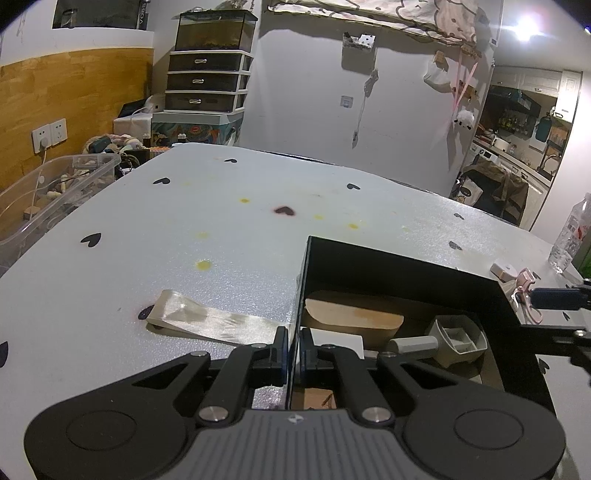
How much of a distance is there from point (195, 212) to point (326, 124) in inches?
42.30

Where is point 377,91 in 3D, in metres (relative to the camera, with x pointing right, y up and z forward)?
(0.386, 0.829, 1.048)

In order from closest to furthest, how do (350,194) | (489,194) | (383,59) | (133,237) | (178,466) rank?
(178,466) → (133,237) → (350,194) → (383,59) → (489,194)

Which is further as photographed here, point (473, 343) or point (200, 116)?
point (200, 116)

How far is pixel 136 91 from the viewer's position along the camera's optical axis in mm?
988

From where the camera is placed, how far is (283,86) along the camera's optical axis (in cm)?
109.2

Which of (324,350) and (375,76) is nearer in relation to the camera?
(324,350)

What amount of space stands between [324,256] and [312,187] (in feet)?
0.958

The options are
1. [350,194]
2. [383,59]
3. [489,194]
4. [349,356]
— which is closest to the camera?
[349,356]

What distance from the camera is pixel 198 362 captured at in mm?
84

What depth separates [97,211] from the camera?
32.0cm

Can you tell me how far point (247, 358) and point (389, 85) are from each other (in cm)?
135.8

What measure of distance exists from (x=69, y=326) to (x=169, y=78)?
1.178 m

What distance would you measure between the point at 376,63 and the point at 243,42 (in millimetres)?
599

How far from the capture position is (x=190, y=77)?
88.7 centimetres

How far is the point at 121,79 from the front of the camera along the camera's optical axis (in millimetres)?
848

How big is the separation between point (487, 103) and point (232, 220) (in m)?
3.860

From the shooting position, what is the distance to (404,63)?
0.928 m

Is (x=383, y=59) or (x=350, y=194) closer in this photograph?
(x=350, y=194)

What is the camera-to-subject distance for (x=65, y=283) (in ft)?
0.699

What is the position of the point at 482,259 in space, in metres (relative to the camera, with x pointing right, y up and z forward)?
(0.332, 0.018, 0.406)

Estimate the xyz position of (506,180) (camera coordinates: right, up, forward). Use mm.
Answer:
(1109, 466, 1070)

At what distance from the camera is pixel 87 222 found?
0.973ft
